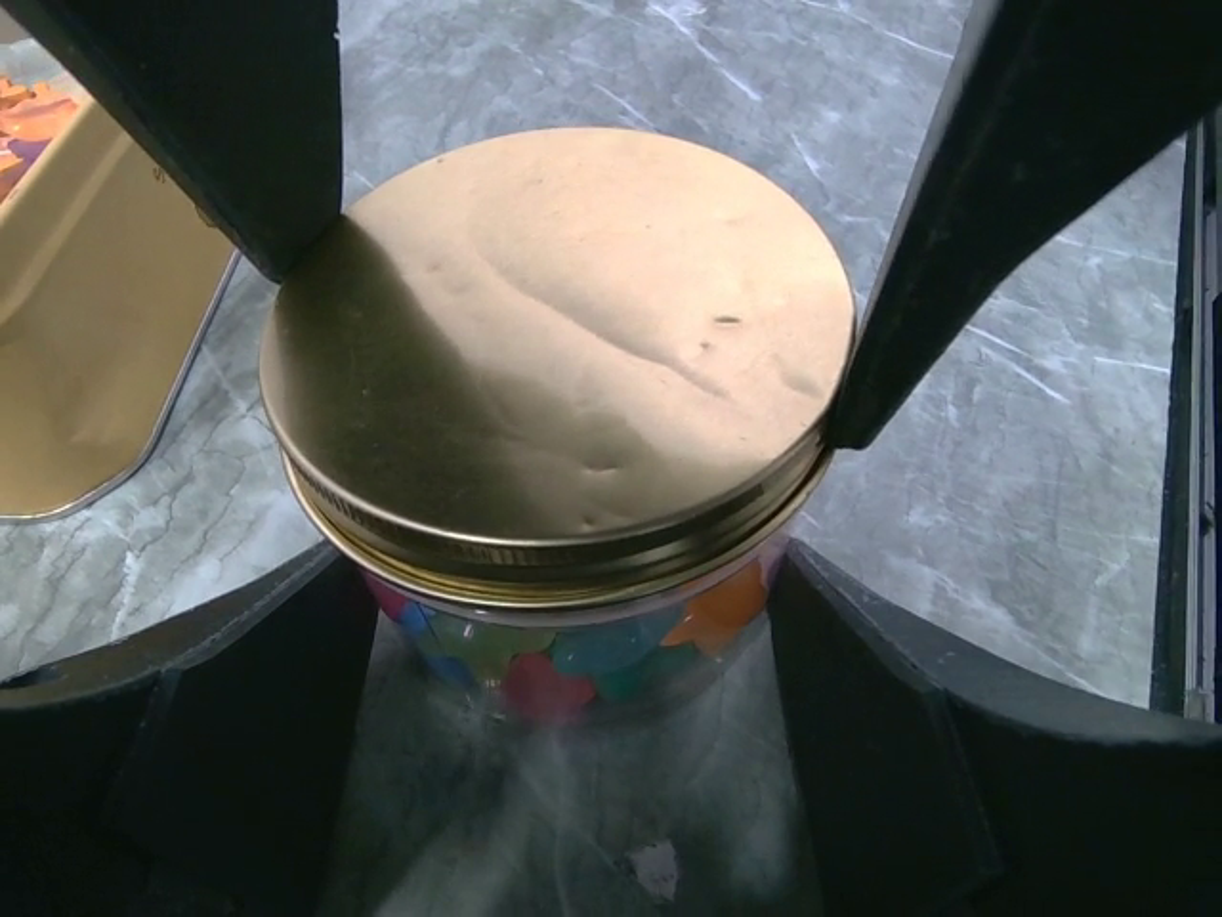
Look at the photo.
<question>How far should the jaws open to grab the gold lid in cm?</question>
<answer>About 7.5 centimeters.</answer>
